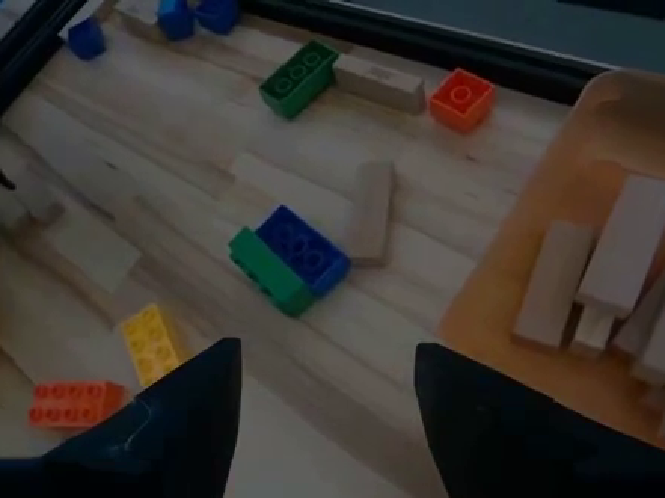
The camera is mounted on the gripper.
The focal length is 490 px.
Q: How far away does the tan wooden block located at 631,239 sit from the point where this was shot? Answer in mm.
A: The camera is 249 millimeters from the tan wooden block located at 631,239.
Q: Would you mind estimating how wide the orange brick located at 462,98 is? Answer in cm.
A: The orange brick located at 462,98: about 3.7 centimeters.
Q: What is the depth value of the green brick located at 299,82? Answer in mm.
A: Close to 399 millimeters.
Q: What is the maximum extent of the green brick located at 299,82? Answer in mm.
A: About 70 millimeters.
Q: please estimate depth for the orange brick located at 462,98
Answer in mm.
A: Roughly 347 millimeters.
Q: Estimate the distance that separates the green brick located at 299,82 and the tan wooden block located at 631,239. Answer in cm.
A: roughly 26.4 centimeters
